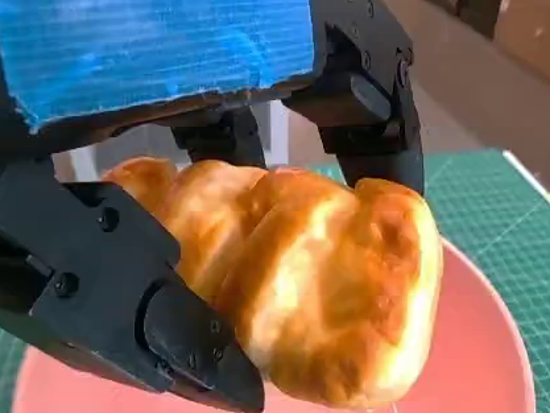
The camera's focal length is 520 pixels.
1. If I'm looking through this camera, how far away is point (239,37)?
I'd estimate 3.0 inches.
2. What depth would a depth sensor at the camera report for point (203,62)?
About 2.8 inches.
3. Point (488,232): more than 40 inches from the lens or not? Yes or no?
No.
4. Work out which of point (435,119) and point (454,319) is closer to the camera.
Should be point (454,319).
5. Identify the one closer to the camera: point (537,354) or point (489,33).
Point (537,354), I think.
